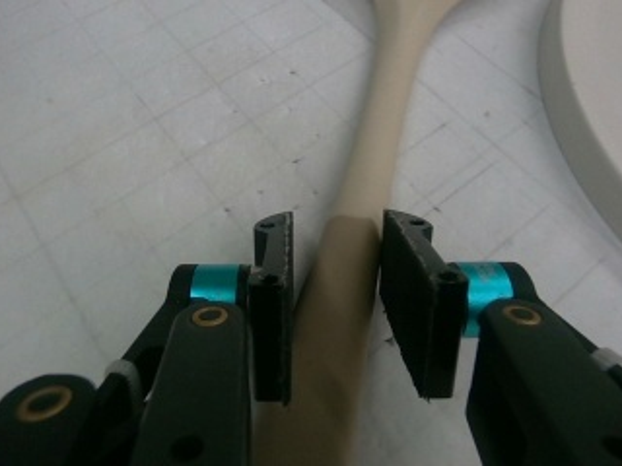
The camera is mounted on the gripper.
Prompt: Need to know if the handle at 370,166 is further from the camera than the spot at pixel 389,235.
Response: Yes

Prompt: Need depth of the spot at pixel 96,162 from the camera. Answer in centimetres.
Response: 12.8 cm

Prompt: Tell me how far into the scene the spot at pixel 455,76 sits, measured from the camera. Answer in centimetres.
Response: 14.4 cm

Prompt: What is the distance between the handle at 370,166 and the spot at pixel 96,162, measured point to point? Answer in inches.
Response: 3.3 in

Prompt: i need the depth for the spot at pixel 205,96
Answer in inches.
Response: 5.5 in

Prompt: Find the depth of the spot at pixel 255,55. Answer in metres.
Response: 0.147 m

